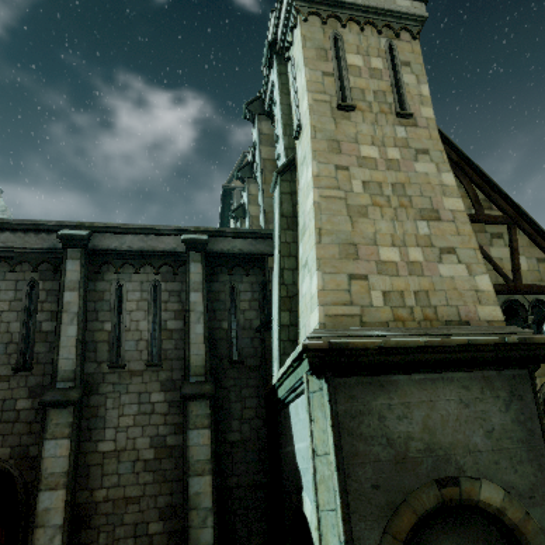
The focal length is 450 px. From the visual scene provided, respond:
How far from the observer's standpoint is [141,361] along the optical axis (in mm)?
12615

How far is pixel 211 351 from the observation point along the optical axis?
13.0 m

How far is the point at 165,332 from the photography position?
13.1m

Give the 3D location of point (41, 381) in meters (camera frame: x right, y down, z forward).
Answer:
(-5.94, 2.89, 12.04)

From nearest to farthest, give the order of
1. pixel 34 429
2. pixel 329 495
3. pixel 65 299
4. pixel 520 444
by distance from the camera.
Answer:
pixel 329 495, pixel 520 444, pixel 34 429, pixel 65 299

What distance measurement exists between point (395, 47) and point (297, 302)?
7.73 m

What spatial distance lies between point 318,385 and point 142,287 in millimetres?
7426

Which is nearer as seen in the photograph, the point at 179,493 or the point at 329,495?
the point at 329,495

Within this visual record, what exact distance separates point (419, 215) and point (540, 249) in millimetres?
6071

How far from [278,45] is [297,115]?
278 centimetres

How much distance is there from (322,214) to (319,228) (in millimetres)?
385

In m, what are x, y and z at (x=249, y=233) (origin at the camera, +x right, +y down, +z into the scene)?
(-0.65, -1.13, 14.47)

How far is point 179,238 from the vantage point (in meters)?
14.1

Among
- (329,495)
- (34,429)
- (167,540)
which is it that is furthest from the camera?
(34,429)

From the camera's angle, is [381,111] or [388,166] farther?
[381,111]

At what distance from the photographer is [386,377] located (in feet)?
26.6

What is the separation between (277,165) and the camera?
1569 centimetres

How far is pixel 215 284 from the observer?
13923 mm

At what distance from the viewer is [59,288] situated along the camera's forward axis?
1274cm

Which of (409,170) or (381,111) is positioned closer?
(409,170)

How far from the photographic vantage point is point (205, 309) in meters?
13.0

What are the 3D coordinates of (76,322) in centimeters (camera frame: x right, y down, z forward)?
(-511, 139, 1236)

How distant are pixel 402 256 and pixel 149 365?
24.3 ft
